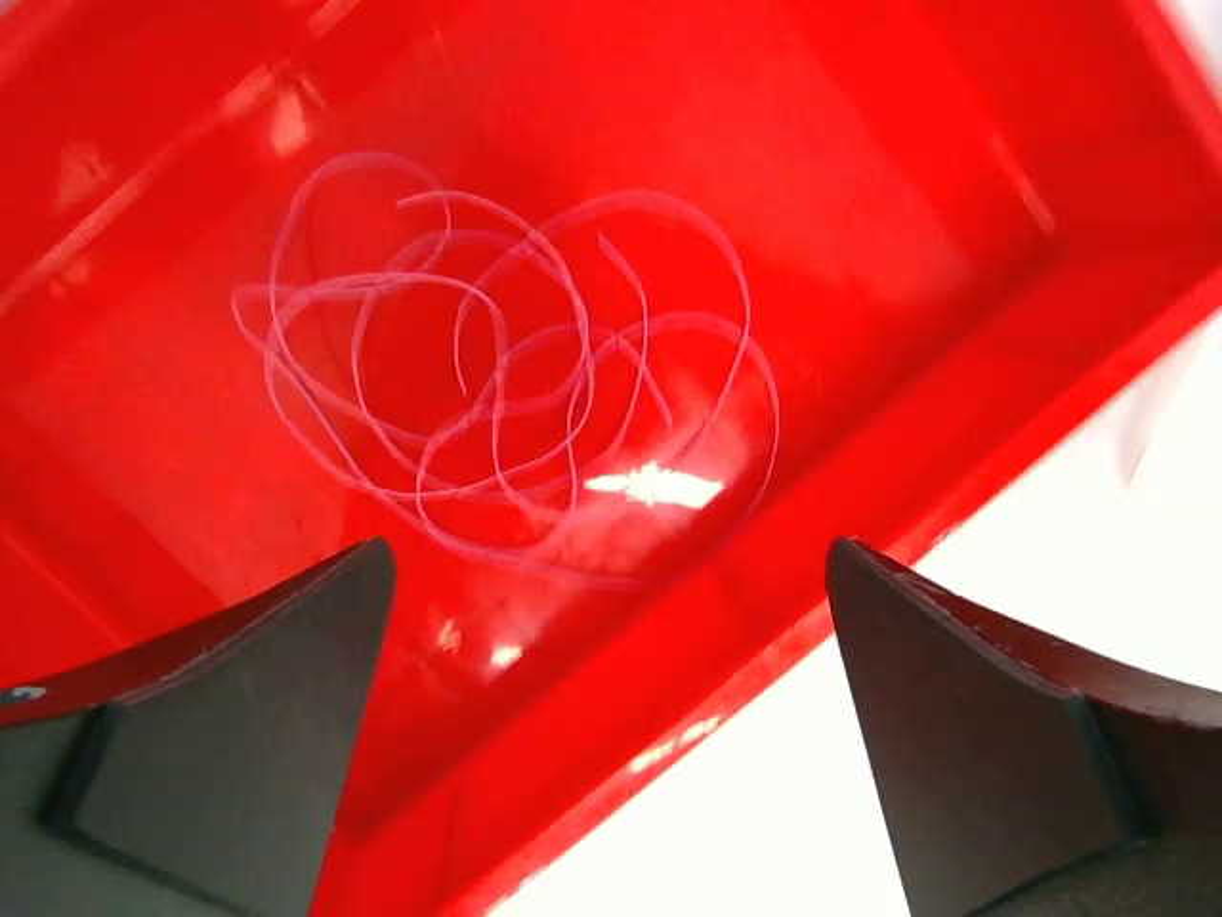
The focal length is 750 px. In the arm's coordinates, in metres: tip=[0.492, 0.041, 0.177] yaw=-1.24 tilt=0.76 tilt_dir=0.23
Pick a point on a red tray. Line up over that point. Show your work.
Red tray: at (965, 195)
Spot straight below the gripper: (576, 463)
Gap right in the image ≈ 0.156 m
Gap up in the image ≈ 0.106 m
Image right, in the arm's axes = (cos(yaw), sin(yaw)) = (cos(-1.24), sin(-1.24)) = (0.325, -0.946)
Image up, in the arm's axes = (-sin(yaw), cos(yaw)) = (0.946, 0.325)
Move = gap right × image right + gap up × image up = 0.156 × (0.325, -0.946) + 0.106 × (0.946, 0.325) = (0.151, -0.113) m
Goal = tip + move = (0.492, 0.041) + (0.151, -0.113) = (0.643, -0.072) m
Length of the move = √(0.151² + (-0.113)²) = 0.189 m
Lined up before moving (within 0.02 m)? 0.189 ≥ 0.02, so no
